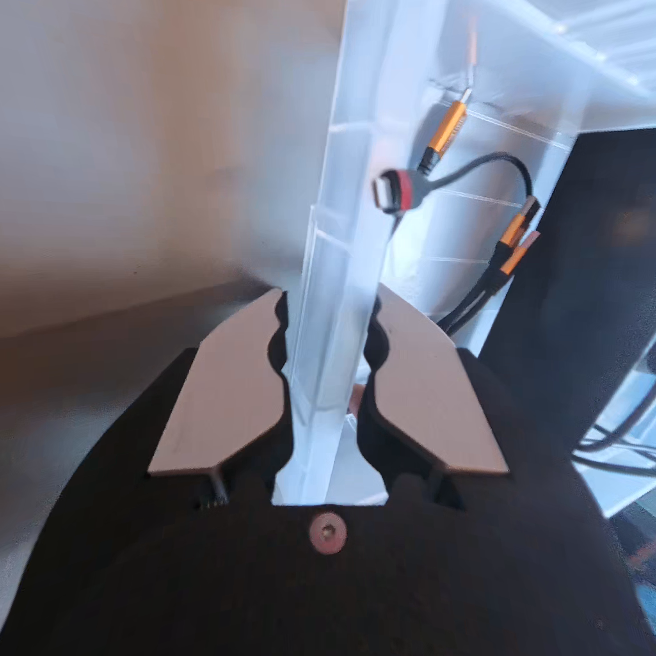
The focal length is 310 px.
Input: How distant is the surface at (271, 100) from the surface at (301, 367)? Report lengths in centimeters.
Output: About 10.1 cm.
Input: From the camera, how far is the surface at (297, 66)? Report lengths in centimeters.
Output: Roughly 10.6 cm.
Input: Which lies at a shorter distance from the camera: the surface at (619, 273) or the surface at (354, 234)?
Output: That would be the surface at (354, 234).
